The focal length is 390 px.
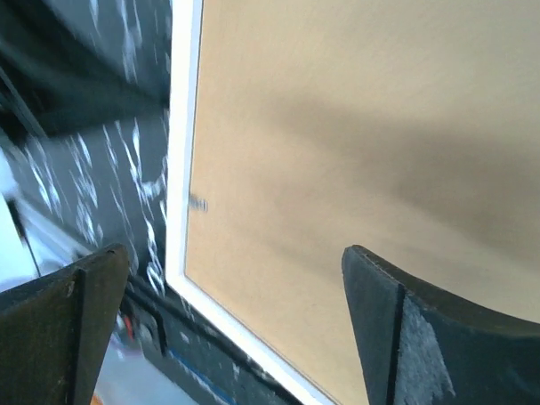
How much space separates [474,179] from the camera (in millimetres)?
161

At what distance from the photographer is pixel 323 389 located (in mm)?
271

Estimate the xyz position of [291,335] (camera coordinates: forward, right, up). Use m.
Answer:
(0.273, 0.015, -0.094)

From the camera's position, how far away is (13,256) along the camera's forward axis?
27.01 inches

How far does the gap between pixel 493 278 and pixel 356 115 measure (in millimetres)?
95

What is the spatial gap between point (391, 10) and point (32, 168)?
0.525 m

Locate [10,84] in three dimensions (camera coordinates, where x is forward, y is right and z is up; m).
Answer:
(0.201, -0.140, 0.064)

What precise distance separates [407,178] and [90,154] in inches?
12.81

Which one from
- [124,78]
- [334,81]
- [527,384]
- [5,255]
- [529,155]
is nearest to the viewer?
[527,384]

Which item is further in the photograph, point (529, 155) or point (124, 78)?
point (124, 78)

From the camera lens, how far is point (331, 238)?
0.219 m

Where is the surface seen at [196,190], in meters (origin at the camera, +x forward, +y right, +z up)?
(0.278, -0.054, 0.009)

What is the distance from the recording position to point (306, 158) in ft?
0.691

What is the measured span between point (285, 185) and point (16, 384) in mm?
168

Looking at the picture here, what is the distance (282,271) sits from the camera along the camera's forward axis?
0.832 ft

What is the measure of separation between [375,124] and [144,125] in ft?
0.646

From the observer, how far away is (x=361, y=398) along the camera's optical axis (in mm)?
252

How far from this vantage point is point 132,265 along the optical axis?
1.399 feet

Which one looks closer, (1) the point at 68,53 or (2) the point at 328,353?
(1) the point at 68,53

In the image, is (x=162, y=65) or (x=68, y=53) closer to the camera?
(x=68, y=53)

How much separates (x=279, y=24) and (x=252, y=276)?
165 millimetres

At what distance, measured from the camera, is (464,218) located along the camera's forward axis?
0.169m

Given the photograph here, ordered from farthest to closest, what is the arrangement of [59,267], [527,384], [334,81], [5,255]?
[5,255], [59,267], [334,81], [527,384]
